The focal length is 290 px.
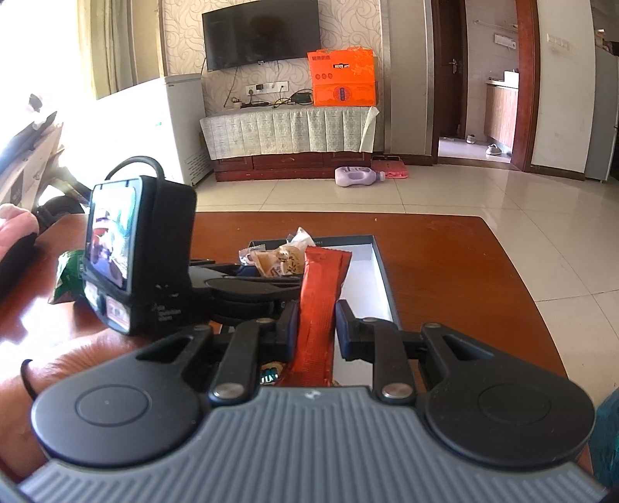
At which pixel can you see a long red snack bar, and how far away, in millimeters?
(319, 310), 123 millimeters

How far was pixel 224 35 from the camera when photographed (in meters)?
1.828

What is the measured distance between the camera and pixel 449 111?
10.327 feet

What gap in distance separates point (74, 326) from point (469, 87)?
4.022 m

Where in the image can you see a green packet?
(67, 277)

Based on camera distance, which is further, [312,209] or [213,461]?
[312,209]

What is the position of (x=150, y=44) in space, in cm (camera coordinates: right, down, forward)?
(-156.0, -182.9, 193.2)

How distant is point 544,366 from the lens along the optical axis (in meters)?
0.218

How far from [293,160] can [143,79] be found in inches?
71.55

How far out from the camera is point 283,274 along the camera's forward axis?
0.275 meters

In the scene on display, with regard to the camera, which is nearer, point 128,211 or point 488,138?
point 128,211

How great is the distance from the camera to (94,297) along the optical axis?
136 millimetres

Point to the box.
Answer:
(381, 271)

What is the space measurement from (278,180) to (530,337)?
197.0 centimetres

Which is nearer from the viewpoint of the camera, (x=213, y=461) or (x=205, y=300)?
(x=213, y=461)

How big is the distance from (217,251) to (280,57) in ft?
6.655

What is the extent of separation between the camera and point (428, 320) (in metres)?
0.313

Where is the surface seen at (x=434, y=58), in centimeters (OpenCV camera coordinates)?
(93.0, -137.8, 177.0)

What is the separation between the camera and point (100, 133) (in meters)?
1.734

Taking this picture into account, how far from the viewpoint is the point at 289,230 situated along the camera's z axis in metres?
0.510
